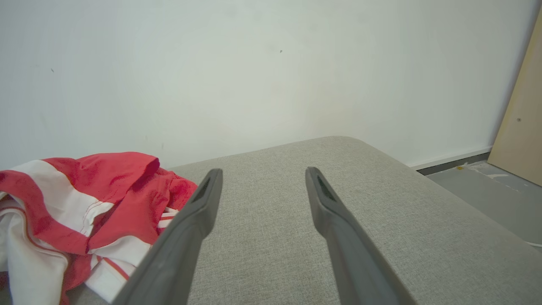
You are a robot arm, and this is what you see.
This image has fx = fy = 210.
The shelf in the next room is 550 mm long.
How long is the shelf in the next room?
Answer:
550 mm
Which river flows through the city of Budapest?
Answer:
The Danube flows through Budapest.
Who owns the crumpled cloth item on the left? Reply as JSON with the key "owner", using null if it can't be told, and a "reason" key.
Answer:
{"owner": null, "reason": "The photo does not show who owns it."}
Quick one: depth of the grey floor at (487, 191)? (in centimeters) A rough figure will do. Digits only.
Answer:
72
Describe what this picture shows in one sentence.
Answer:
Two dark gripper fingers reach over a grey surface with a crumpled red and white garment at the left, in front of a plain white wall.
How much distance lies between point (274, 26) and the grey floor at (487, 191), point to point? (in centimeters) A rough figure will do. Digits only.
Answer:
91
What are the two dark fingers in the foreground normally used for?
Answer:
They are used to grasp and hold objects.
